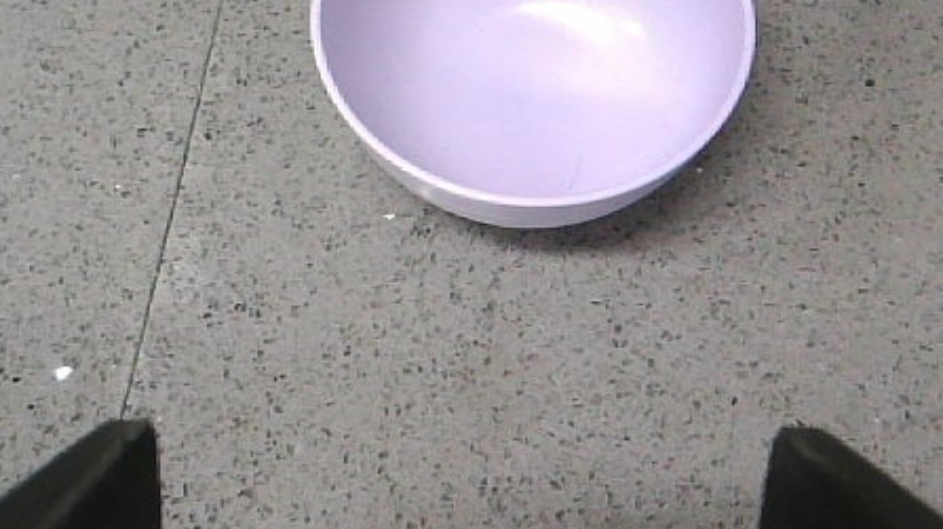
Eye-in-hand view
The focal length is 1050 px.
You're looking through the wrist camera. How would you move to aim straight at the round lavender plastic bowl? Right: 2.5 cm, up: 1.1 cm.
